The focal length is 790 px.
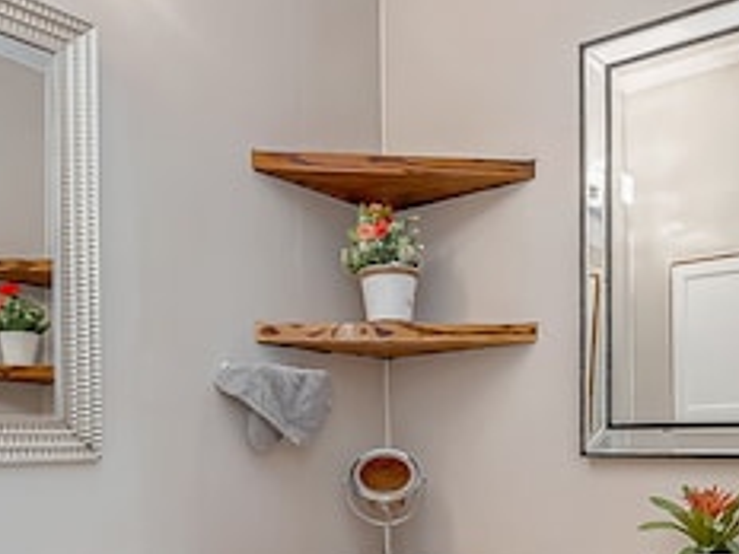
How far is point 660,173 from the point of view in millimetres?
1734

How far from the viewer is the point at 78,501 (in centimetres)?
145

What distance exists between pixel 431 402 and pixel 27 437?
99cm

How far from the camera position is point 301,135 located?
2031 millimetres

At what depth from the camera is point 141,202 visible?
166 cm

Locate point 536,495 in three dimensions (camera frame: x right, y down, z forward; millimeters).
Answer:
(403, 527, 1793)

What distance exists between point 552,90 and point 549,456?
0.86 meters

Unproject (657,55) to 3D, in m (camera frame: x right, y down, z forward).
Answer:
(0.63, -0.45, 1.78)

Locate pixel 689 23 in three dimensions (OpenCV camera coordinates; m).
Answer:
(0.68, -0.51, 1.74)

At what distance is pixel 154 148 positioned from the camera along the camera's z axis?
5.61ft

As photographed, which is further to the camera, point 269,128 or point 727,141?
point 269,128

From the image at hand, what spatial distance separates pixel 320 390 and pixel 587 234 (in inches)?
27.7

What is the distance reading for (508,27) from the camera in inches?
81.5

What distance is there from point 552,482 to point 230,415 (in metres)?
0.75

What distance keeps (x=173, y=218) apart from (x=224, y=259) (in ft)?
0.46

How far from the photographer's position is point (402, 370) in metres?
2.11

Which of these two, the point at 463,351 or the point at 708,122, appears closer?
the point at 708,122

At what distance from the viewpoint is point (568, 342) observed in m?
1.81

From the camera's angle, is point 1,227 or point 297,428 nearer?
point 1,227

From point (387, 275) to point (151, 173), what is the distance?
554 millimetres

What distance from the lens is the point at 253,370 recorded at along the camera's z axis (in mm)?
1712
